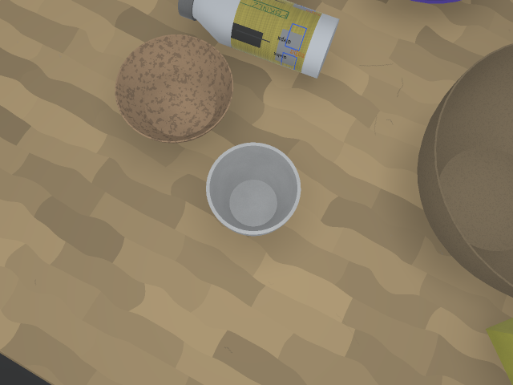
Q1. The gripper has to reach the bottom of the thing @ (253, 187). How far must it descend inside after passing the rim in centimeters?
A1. 5.6 centimeters.

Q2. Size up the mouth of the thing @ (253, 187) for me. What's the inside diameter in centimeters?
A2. 6.3 centimeters.

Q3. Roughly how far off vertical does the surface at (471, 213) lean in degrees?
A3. 90°.

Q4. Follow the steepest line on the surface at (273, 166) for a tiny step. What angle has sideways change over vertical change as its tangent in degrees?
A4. 11°.

